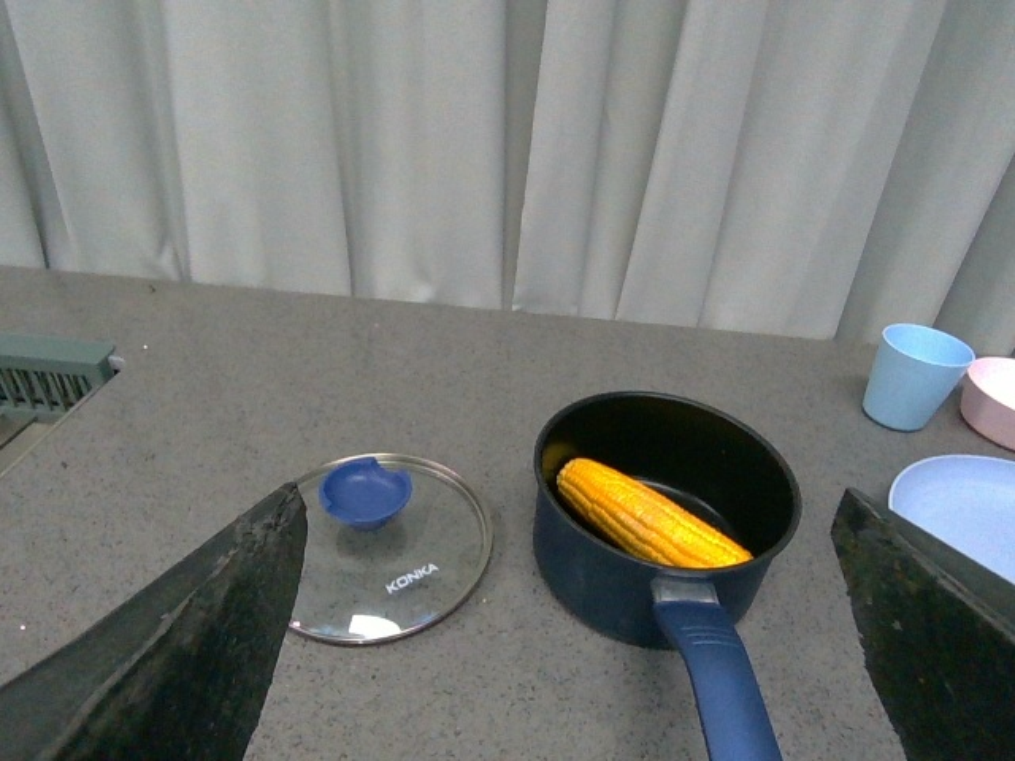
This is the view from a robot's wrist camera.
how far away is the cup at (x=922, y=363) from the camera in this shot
Approximately 0.556 m.
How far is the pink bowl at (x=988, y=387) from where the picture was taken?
Approximately 0.616 m.
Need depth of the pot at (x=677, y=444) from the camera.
Approximately 0.480 m.
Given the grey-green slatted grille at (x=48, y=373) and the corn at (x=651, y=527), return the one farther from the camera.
The grey-green slatted grille.
